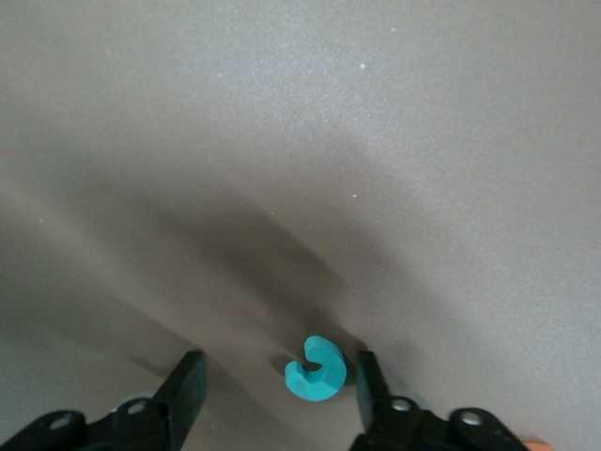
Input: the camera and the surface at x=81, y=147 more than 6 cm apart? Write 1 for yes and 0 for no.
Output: 1
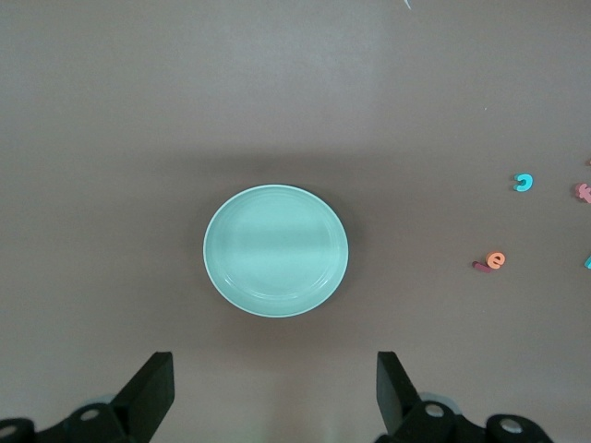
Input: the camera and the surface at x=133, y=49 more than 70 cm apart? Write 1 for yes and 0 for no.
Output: 0
